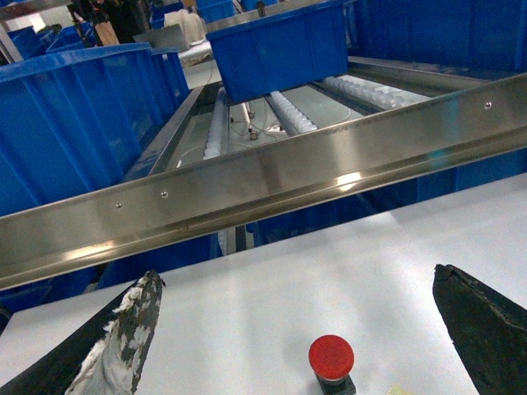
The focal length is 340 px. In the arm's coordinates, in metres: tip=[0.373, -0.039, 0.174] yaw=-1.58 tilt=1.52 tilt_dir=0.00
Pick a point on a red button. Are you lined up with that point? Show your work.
Red button: pixel (331, 360)
Going straight down, the gripper lands: below the image
Gap right in the image ≈ 0.001 m
Gap up in the image ≈ 0.087 m
Image right, in the arm's axes = (cos(yaw), sin(yaw)) = (cos(-1.58), sin(-1.58)) = (-0.009, -1.000)
Image up, in the arm's axes = (-sin(yaw), cos(yaw)) = (1.000, -0.009)
Move = gap right × image right + gap up × image up = 0.001 × (-0.009, -1.000) + 0.087 × (1.000, -0.009) = (0.087, -0.002) m
Target = tip + move = (0.373, -0.039) + (0.087, -0.002) = (0.460, -0.041) m
Distance to move = √(0.087² + (-0.002)²) = 0.087 m
Lined up (within 0.02 m)? 0.087 ≥ 0.02, so no
